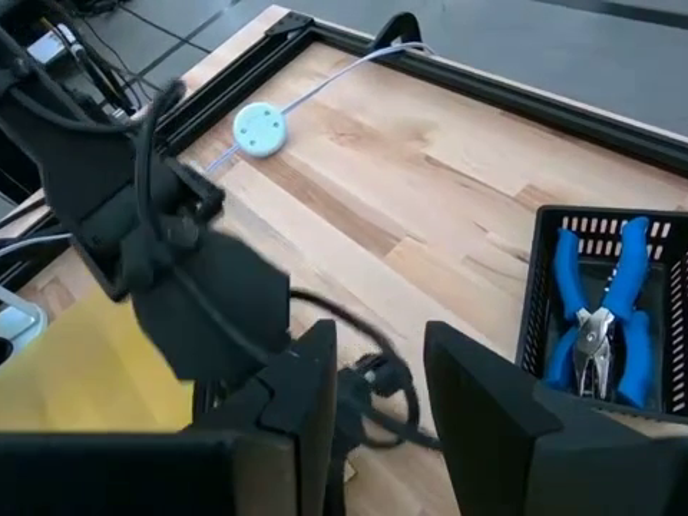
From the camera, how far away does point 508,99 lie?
1.691 feet

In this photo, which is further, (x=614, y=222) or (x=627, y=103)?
(x=627, y=103)

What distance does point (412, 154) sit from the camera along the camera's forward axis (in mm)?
531

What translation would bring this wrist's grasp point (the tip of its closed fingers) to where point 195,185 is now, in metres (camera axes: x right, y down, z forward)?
(-0.093, -0.060, 0.154)

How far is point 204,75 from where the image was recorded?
0.769 m

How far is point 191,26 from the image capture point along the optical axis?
296.0cm

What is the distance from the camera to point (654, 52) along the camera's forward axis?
1.679 meters

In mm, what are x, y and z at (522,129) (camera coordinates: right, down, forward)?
(191, -138, 502)

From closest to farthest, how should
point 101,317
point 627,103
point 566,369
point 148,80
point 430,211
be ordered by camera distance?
point 566,369
point 430,211
point 101,317
point 627,103
point 148,80

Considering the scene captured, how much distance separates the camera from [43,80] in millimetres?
260

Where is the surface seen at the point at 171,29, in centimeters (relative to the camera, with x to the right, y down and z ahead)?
(-113.2, -149.7, 302.1)

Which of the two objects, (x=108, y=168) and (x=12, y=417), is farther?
(x=12, y=417)

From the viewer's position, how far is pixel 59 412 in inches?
18.84

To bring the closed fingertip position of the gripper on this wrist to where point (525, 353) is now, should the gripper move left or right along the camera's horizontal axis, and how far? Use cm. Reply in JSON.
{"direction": "right", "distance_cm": 11.9}

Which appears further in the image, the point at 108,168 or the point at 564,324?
the point at 564,324

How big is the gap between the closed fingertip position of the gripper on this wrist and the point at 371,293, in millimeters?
339

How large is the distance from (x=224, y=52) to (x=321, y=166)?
0.375 meters

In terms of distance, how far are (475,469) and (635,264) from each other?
0.313m

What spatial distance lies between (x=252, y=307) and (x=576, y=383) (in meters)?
0.250

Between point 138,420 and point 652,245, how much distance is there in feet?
1.563

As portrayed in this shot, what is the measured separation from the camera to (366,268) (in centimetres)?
46.5

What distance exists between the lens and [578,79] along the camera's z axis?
1722 mm

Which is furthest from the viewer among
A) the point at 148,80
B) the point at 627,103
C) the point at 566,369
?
the point at 148,80

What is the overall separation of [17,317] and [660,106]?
1835 mm

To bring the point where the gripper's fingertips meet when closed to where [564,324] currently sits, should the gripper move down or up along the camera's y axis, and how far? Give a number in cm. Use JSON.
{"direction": "down", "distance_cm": 3.3}

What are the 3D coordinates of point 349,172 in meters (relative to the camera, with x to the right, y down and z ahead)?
(0.006, -0.099, 0.545)

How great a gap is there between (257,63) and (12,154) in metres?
0.631
